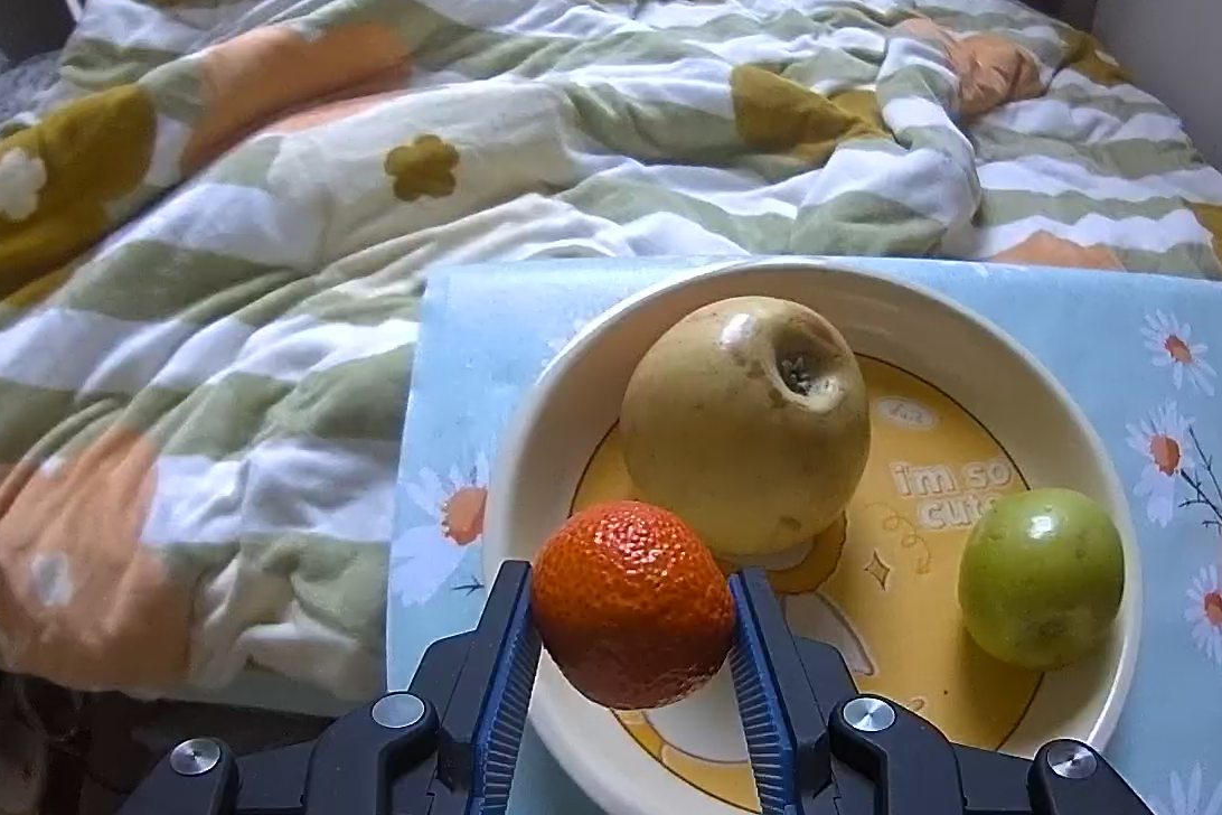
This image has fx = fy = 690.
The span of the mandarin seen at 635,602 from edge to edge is 30 millimeters.
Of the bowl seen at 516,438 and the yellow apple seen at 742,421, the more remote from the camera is the bowl.
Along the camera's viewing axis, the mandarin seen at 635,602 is 100 millimeters out.
